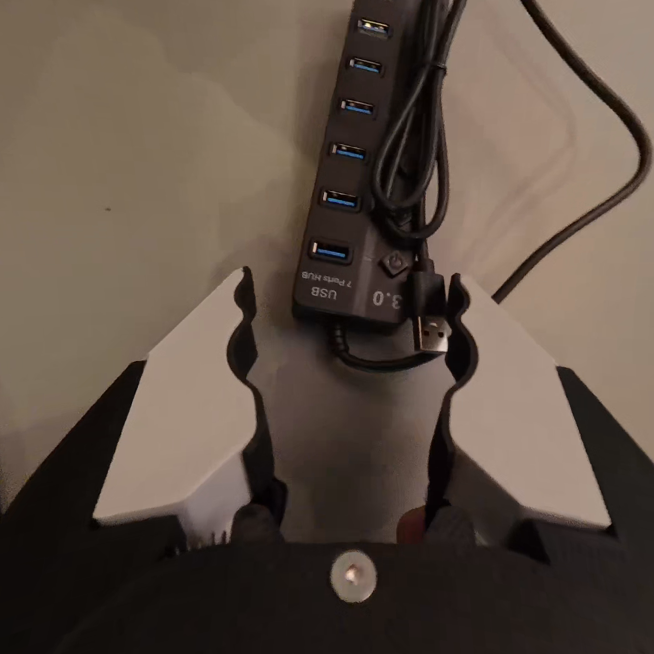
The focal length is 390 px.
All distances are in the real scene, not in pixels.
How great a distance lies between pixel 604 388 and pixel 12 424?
23.8 centimetres

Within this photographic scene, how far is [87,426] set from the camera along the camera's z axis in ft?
0.256

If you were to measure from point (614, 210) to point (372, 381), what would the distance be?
0.150 m

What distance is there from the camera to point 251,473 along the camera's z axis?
7.3cm

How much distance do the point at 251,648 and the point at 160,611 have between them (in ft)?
0.040

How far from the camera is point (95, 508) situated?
0.212 ft

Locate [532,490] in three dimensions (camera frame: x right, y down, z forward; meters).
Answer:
(0.034, 0.027, 0.063)

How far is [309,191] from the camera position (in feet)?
0.575

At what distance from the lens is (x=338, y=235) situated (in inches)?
5.75

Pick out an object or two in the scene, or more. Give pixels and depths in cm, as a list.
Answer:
- black hub [354,160]: 15.1 cm

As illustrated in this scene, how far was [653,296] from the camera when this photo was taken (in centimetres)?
17.4

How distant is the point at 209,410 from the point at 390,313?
0.082m

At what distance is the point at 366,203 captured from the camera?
0.149 m

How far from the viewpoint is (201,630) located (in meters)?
0.047

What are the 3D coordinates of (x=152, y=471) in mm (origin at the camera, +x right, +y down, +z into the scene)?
(-29, 24, 69)
